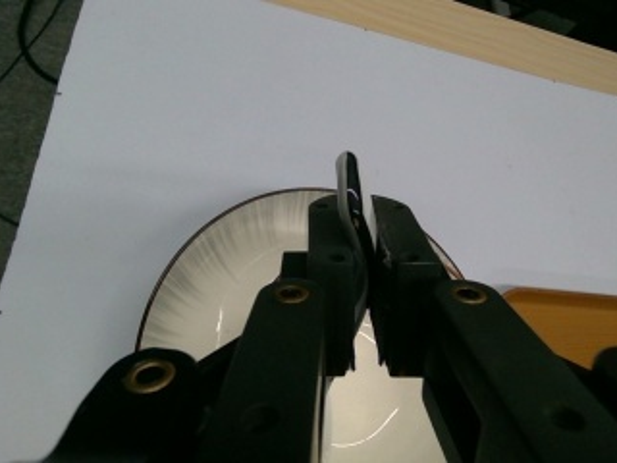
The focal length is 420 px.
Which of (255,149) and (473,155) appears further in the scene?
(473,155)

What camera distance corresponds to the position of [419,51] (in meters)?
0.347

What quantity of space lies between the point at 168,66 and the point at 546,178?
0.983 ft

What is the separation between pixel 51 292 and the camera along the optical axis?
20.5 cm

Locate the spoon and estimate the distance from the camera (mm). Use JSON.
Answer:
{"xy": [349, 190], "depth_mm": 106}

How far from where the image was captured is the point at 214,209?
24.4cm

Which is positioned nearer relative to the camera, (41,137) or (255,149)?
(255,149)

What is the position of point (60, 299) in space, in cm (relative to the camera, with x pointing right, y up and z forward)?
(-11.8, -3.3, 20.5)

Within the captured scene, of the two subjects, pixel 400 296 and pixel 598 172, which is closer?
pixel 400 296

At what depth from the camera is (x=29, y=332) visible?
0.196m

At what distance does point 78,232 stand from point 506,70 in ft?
1.209

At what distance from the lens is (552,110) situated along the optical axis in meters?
0.372

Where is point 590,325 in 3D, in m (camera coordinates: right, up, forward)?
(0.202, -0.067, 0.287)

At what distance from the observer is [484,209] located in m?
0.302

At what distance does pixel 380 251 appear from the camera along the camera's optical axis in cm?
9.3

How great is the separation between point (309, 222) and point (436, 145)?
0.235m

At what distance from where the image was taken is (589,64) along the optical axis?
461 mm
